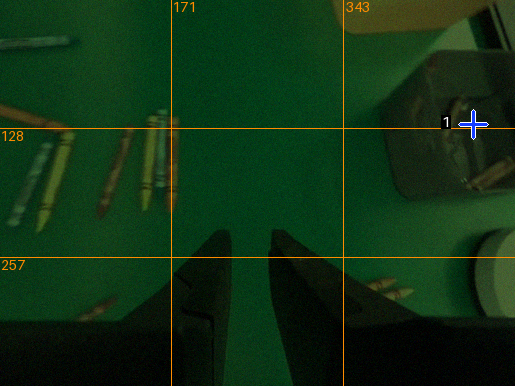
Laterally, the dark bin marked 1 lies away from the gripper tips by 0.29 meters to the right.
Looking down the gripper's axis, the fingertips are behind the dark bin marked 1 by 0.32 meters.
